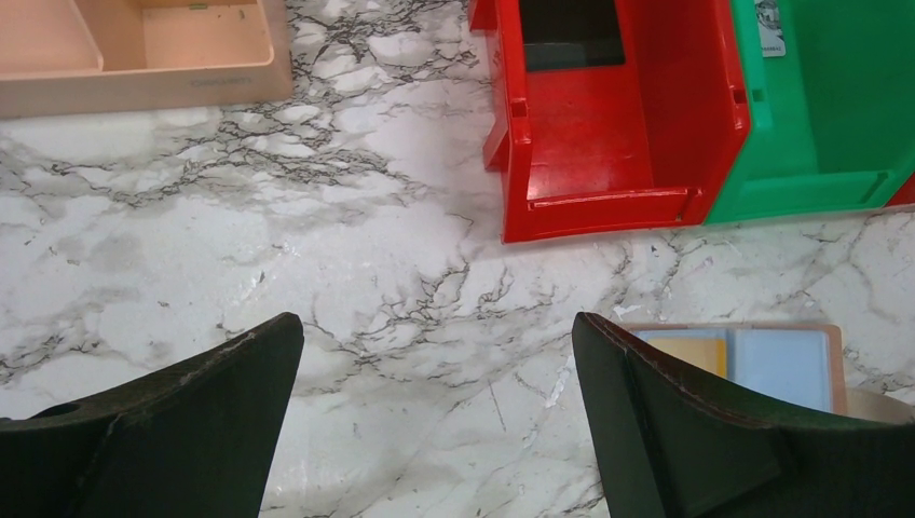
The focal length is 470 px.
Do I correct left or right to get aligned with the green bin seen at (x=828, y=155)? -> Right
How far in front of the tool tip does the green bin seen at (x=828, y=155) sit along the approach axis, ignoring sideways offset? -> About 16.9 cm
